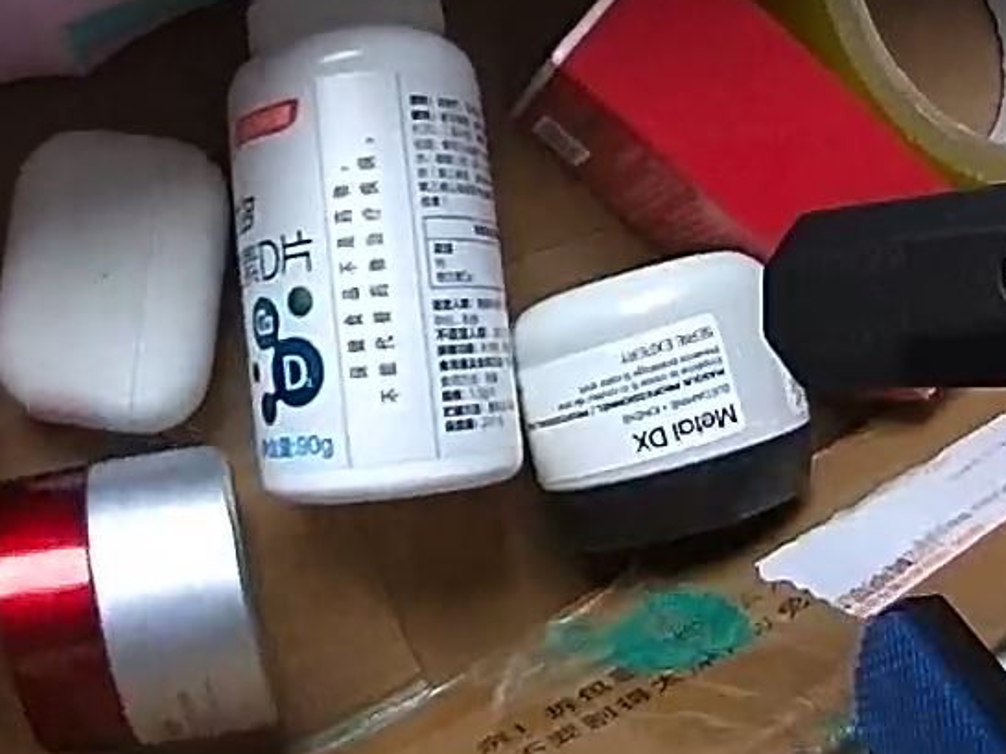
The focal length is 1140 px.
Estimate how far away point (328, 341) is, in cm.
18.6
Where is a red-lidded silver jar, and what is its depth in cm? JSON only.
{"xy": [128, 598], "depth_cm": 16.7}
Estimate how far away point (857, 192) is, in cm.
20.8
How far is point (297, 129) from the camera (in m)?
0.191
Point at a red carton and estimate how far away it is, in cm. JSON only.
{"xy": [726, 128], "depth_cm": 20.7}
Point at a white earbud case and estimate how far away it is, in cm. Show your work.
Position in the image: (109, 279)
Opposite edges: (93, 430), (131, 132)
Apparent span = √((131 − 93)² + (430 − 132)²) = 300 px
Real span ≈ 5.6 cm
Distance = focal length × real span / apparent span = 1140 × 5.6 / 300 = 21.3 cm
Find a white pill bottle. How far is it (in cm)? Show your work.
Position in the image: (367, 238)
Opposite edges: (236, 227), (494, 198)
Apparent span = √((494 − 236)² + (227 − 198)²) = 260 px
Real span ≈ 4.5 cm
Distance = focal length × real span / apparent span = 1140 × 4.5 / 260 = 19.7 cm
